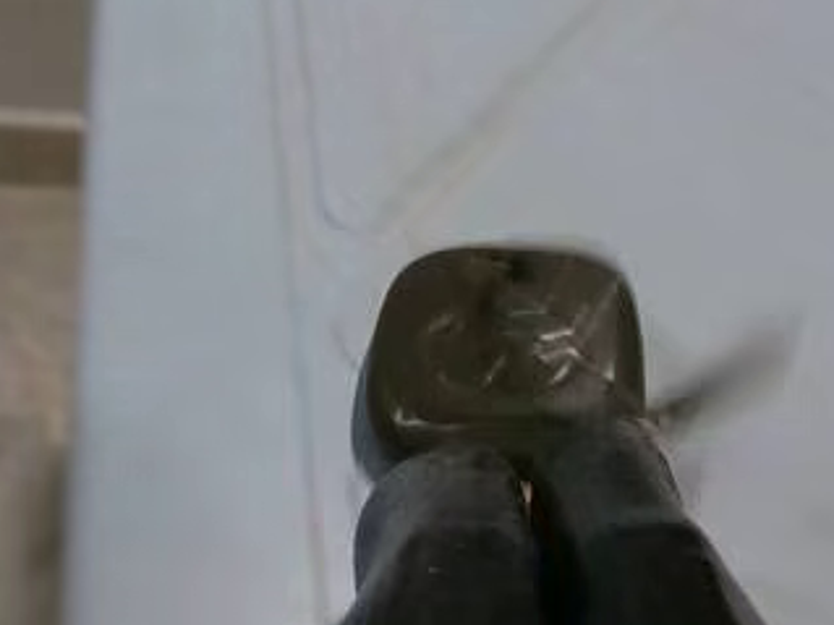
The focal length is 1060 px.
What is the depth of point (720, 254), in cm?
15.5
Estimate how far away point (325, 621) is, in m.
0.112
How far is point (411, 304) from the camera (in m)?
0.129
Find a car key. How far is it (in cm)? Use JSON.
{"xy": [505, 349], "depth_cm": 12.5}
